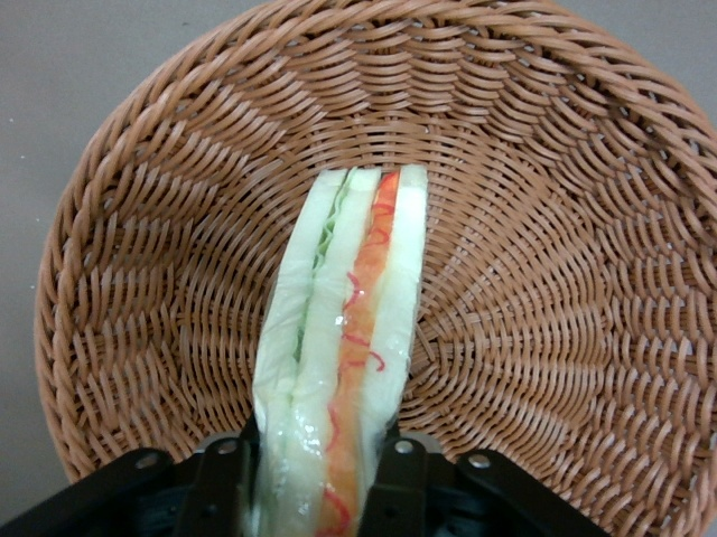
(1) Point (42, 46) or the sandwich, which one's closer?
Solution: The sandwich.
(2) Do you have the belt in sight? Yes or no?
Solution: No.
